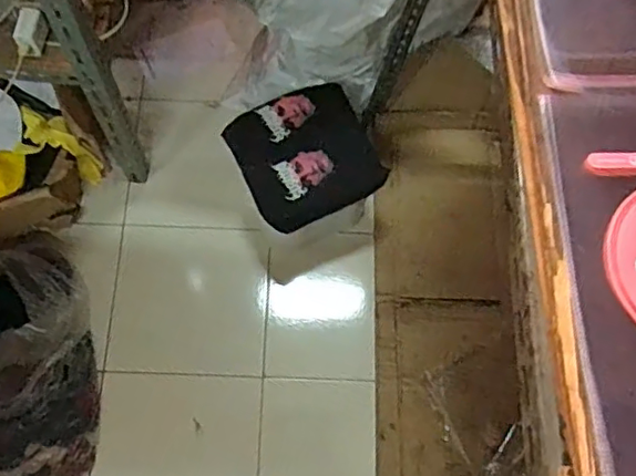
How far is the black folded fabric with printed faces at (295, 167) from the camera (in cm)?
120.5
